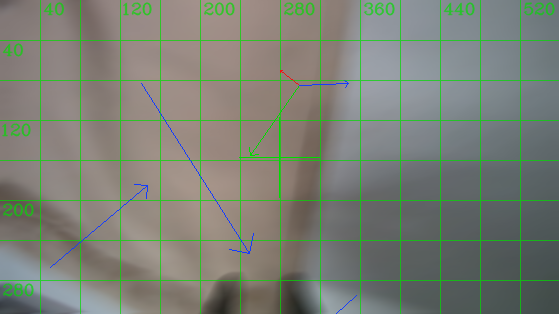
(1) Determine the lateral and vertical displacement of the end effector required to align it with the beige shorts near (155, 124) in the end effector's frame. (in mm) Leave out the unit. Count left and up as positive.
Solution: (+81, +37)
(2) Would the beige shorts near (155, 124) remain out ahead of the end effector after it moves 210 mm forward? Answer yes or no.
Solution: no
